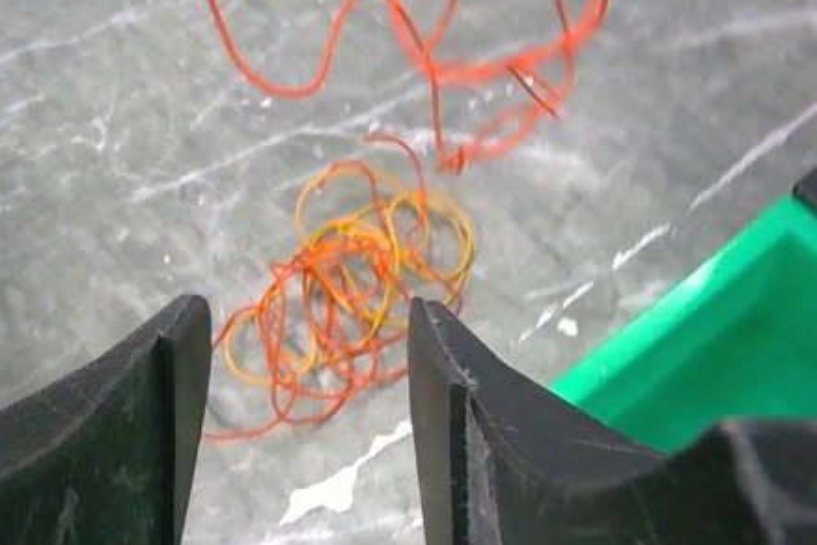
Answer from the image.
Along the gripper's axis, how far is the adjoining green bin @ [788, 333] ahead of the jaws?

90 mm

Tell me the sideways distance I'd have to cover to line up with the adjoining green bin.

right 185 mm

